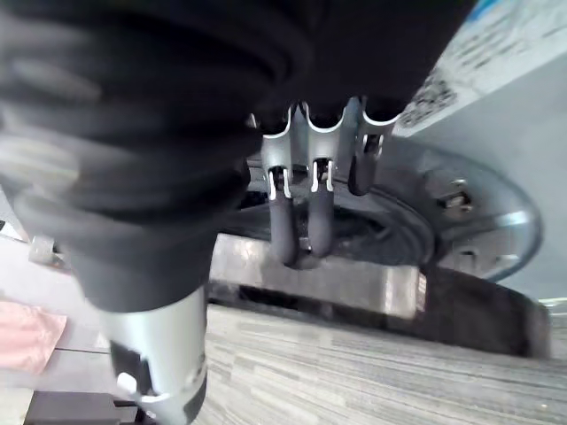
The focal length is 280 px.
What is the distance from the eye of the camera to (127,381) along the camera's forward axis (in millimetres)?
86

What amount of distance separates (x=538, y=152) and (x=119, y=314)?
0.757 feet

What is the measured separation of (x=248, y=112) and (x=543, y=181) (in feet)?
0.716

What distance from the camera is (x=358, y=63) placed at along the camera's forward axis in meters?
0.070

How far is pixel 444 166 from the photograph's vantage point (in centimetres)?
19.3

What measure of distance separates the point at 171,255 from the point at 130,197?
0.018 m

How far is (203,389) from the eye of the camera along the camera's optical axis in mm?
104

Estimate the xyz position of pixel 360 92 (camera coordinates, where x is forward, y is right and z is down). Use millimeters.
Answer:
(83, 27, -40)

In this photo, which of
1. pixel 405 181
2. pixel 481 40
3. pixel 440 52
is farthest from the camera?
pixel 405 181

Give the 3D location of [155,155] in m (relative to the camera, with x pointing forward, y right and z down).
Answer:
(0.053, -0.022, -0.013)

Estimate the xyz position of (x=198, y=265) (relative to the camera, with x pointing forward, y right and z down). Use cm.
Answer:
(7.7, -2.0, 1.1)

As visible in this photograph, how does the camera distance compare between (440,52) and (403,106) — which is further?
(403,106)

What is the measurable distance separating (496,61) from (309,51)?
0.126 meters

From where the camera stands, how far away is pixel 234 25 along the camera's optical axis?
4.7cm

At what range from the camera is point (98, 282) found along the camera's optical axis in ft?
0.224

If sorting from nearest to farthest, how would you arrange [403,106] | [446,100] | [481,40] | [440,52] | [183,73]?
[183,73]
[440,52]
[403,106]
[481,40]
[446,100]

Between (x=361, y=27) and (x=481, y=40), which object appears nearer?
(x=361, y=27)

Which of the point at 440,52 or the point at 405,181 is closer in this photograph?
the point at 440,52

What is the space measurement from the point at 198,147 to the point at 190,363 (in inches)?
2.84

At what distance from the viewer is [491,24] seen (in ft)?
0.389

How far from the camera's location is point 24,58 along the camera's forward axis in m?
0.042

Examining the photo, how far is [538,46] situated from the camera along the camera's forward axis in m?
0.121

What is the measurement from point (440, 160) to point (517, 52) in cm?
7.3
